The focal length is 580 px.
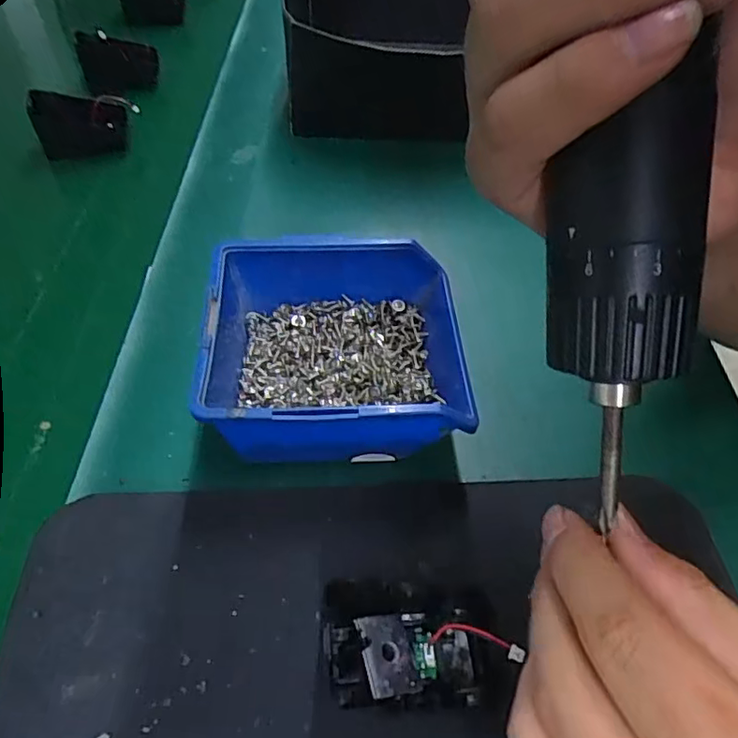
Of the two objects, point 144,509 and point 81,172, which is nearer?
point 144,509

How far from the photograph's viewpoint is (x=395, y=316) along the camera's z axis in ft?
1.039

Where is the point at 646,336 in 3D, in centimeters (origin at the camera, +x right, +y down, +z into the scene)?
(6.1, -0.7, 12.7)

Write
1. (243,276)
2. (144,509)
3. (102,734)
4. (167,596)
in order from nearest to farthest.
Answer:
(102,734)
(167,596)
(144,509)
(243,276)

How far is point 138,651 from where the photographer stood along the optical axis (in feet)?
0.745

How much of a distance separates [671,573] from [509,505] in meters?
0.124

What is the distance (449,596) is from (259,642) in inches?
3.12

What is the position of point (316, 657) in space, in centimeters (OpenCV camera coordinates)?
(-2.1, 11.4, 22.8)

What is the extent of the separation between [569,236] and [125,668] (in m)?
0.221

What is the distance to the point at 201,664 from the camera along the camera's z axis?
226 mm

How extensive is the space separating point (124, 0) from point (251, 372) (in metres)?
0.541

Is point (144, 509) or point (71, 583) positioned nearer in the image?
point (71, 583)

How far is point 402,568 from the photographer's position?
25.2cm

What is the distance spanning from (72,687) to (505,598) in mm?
171

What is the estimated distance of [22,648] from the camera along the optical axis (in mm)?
225

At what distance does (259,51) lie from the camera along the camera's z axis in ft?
1.813

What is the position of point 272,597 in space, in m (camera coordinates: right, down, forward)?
(-0.041, 0.095, 0.242)

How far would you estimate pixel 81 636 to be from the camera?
229 millimetres

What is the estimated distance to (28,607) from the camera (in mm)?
234

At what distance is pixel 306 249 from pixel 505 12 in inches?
7.71

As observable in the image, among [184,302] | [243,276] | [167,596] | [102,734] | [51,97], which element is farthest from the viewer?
[51,97]

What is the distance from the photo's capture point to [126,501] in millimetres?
266

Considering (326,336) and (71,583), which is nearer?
(71,583)
